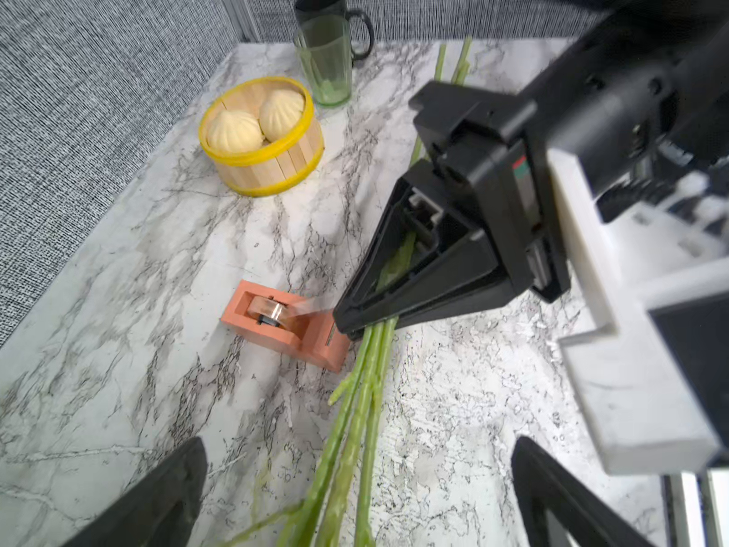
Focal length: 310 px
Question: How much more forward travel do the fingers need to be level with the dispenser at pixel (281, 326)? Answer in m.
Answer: 0.172 m.

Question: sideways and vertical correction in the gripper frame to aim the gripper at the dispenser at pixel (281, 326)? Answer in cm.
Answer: 6.4 cm left, 7.6 cm down.

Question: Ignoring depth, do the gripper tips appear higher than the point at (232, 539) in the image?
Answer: Yes.

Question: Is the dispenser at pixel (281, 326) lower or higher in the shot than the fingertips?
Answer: Higher.

